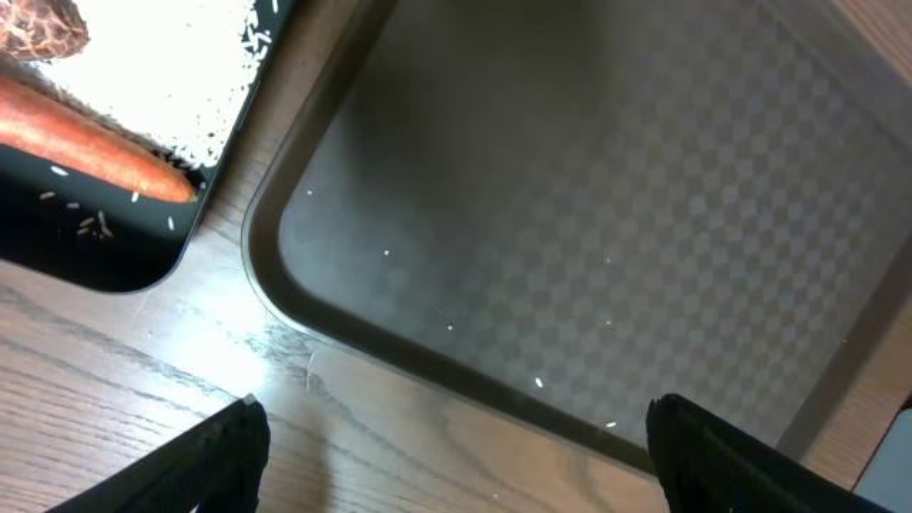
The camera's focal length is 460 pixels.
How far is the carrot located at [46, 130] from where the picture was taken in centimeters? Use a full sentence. The distance between the lens and the carrot is 18.0 cm.
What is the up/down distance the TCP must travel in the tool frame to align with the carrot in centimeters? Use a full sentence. In the gripper frame, the vertical correction needed to align with the carrot is 3.8 cm up.
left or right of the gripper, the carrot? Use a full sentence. To grasp the carrot, the jaws have to slide left.
